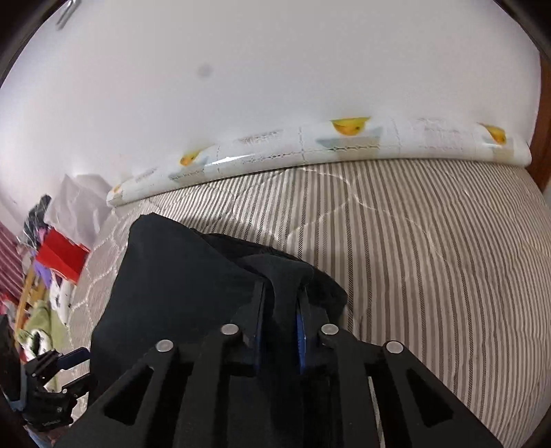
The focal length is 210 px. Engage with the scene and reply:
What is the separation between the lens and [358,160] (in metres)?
0.266

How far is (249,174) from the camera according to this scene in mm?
316

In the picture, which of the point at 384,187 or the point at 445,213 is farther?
the point at 384,187

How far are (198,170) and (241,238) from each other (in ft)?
0.496

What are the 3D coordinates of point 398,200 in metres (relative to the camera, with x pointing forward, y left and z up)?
(0.215, -0.135, 0.040)

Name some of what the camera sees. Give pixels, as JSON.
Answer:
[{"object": "garment", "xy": [193, 276]}]

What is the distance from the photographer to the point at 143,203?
15.02 inches

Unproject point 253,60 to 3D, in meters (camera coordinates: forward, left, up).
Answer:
(0.179, 0.030, 0.196)

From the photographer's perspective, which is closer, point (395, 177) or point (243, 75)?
point (243, 75)

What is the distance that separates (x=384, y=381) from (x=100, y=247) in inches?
21.13

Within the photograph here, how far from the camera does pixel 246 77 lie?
200mm

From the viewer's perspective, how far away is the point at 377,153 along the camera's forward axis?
24.3cm

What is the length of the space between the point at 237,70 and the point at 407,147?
0.228 meters

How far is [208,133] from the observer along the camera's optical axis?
0.274 m

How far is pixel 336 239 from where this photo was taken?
8.38 inches

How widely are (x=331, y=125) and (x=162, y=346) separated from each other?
284mm

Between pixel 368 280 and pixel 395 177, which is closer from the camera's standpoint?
pixel 368 280

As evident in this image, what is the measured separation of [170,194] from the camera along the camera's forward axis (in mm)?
360
